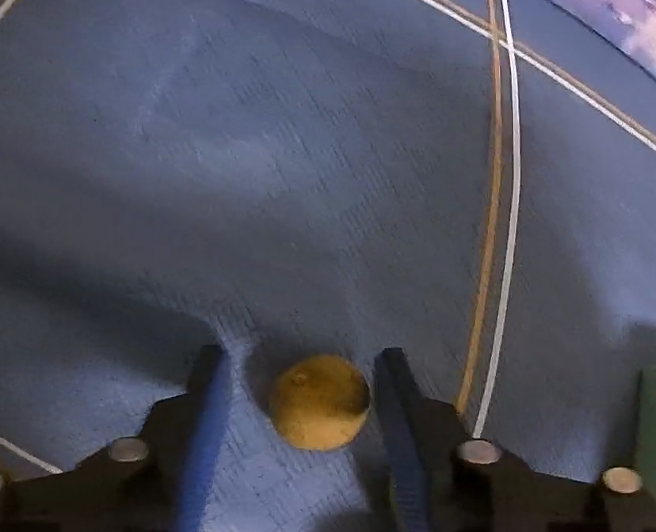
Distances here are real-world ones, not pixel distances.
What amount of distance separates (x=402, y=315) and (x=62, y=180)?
110 mm

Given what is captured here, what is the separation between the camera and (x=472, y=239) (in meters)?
0.17

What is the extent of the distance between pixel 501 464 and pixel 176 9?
0.546 ft

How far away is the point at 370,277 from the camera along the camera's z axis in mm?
149

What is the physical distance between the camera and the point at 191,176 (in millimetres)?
137

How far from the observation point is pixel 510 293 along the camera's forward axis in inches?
6.55

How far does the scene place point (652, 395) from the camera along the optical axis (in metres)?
0.18

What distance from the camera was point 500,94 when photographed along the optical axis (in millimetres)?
191

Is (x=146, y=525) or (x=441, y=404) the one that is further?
(x=441, y=404)

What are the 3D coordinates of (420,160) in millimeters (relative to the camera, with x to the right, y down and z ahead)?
(33, -37, 166)

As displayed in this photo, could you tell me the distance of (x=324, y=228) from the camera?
0.483 feet

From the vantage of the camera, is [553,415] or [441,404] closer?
[441,404]

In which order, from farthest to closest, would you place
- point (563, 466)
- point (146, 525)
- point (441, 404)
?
point (563, 466) > point (441, 404) > point (146, 525)

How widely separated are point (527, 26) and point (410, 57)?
0.09 m

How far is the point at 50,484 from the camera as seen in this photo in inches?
2.63

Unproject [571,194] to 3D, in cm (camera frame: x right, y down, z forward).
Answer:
(10.6, -2.9, 19.1)

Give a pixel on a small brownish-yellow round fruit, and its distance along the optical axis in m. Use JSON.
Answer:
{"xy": [319, 400], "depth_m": 0.118}

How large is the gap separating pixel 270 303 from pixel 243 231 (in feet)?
0.07
